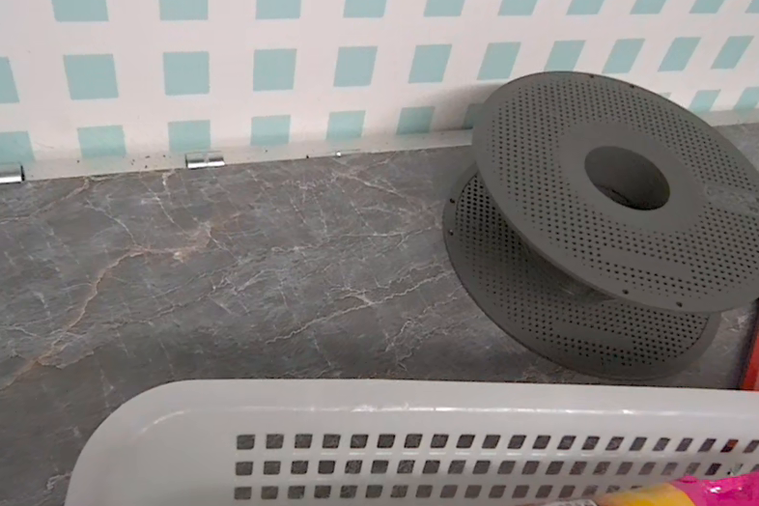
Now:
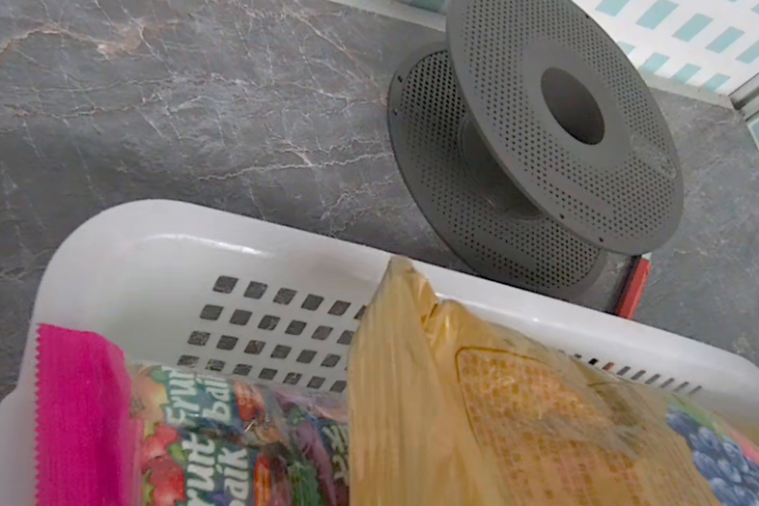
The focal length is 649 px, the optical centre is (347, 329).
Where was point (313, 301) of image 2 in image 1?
[332, 440]
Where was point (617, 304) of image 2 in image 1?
[744, 363]
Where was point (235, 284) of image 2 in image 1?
[254, 439]
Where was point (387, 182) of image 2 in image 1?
[451, 299]
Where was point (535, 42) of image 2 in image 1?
[573, 129]
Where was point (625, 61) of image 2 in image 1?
[685, 115]
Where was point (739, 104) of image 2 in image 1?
out of view
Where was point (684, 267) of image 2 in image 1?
out of view
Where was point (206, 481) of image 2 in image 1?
out of view
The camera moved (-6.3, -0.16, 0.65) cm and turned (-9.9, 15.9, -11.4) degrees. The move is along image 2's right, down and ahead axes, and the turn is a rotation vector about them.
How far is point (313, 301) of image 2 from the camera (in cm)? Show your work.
Same point in image 1: (332, 440)
Lens distortion: small
With the camera's turn undone = (332, 440) rotated by (9.9, -15.9, 11.4) degrees = (137, 306)
Disparity in x = 137 - 313 = -176 px
Pixels from centre = 137 - 347 = -210 px
Depth = (focal length * move right - pixels from centre * move ahead) / disparity = (649 * (-6.3) - (-210) * 0.65) / (-176) = (-4088.7 - (-136.5)) / (-176) = -3952.2 / (-176) = 22.5 cm
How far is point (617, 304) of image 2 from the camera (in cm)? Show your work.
Same point in image 1: (744, 363)
Lens distortion: small
With the camera's turn undone = (744, 363) rotated by (9.9, -15.9, 11.4) degrees = (526, 305)
Disparity in x = 526 - 617 = -91 px
Pixels from centre = 526 - 347 = 179 px
Depth = (focal length * move right - pixels from centre * move ahead) / disparity = (649 * (-6.3) - 179 * 0.65) / (-91) = (-4088.7 - 116.35) / (-91) = -4205.05 / (-91) = 46.2 cm
